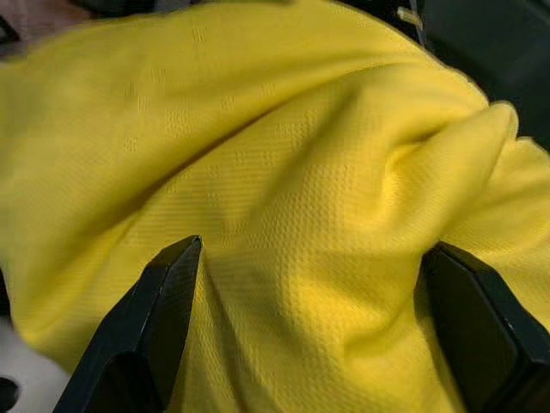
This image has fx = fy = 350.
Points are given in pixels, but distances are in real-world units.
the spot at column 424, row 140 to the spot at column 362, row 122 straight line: 2.3 cm
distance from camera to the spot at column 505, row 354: 6.9 cm
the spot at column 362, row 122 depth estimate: 8.6 cm
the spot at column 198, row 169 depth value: 10.5 cm
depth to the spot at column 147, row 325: 6.8 cm
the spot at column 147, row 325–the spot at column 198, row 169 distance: 5.1 cm
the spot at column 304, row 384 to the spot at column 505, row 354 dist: 4.1 cm
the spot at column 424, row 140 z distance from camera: 9.6 cm
